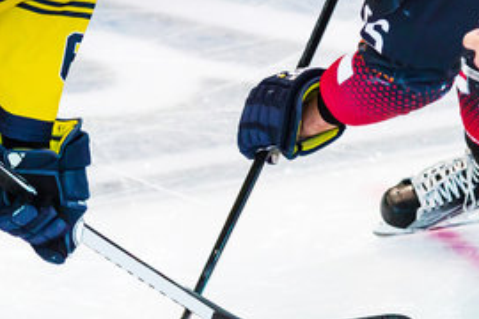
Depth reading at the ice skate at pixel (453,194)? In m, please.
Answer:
3.40 m.
